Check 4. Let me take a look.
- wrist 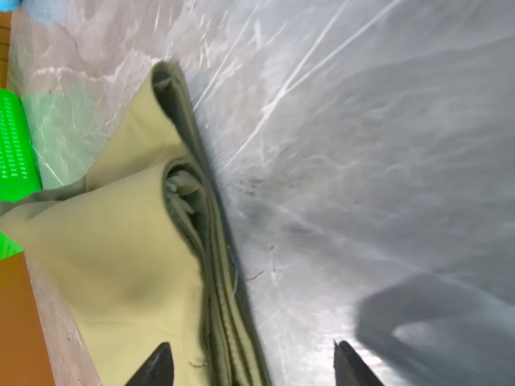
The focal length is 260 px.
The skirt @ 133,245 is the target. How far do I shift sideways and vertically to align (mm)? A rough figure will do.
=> 65 mm left and 7 mm up.
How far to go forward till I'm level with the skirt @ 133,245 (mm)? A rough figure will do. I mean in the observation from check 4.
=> 58 mm.
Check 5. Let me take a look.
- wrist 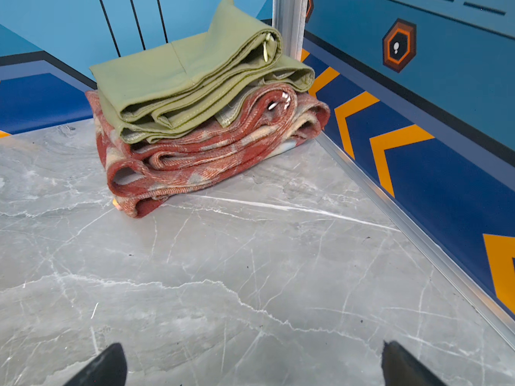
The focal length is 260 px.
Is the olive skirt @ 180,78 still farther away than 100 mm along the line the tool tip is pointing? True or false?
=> True.
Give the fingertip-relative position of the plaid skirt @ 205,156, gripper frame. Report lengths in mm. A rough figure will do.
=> 46 mm left, 12 mm up and 199 mm forward.
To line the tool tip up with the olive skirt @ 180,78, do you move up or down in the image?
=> Up.
